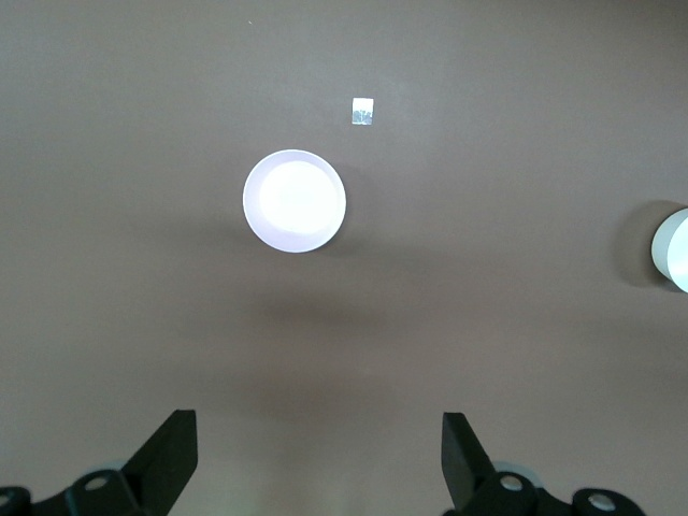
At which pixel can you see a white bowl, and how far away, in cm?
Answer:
(292, 200), 53 centimetres
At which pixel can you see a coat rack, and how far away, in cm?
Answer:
I can't see the coat rack here.
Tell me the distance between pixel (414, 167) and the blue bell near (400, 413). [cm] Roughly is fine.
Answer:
No blue bell in view, so I can't say.
